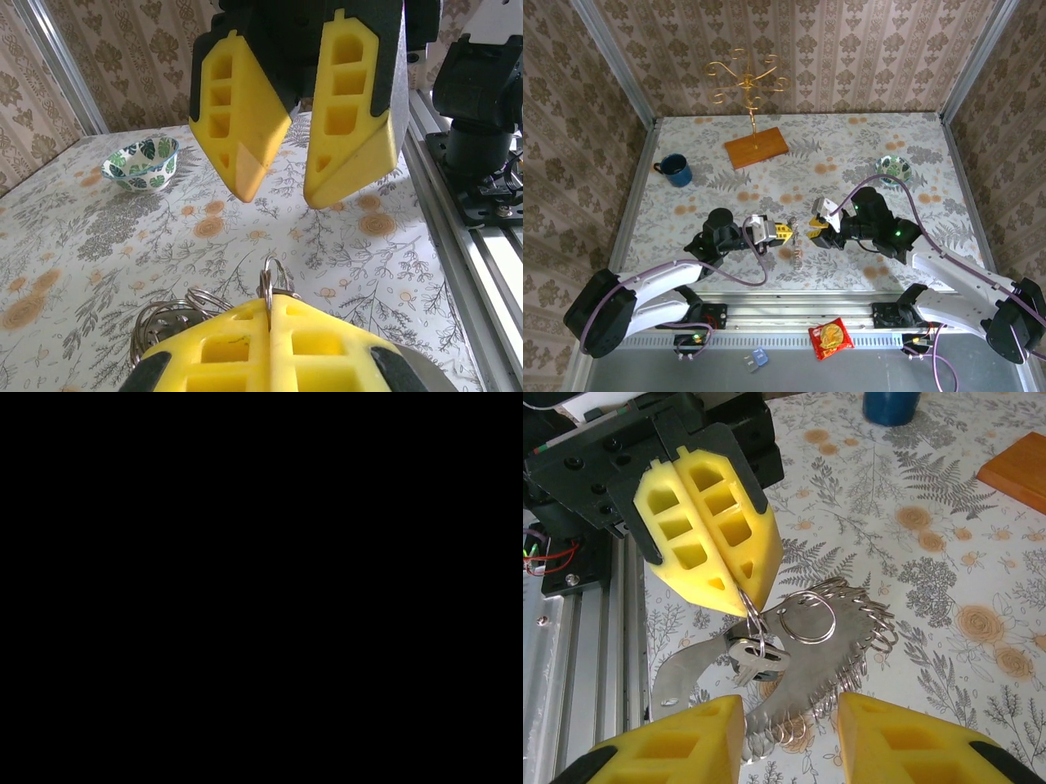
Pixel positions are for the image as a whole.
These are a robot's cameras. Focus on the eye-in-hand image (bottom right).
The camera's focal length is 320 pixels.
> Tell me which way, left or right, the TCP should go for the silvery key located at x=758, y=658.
Left, as far as I can tell.
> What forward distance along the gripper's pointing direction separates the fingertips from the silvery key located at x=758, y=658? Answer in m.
Roughly 0.040 metres.
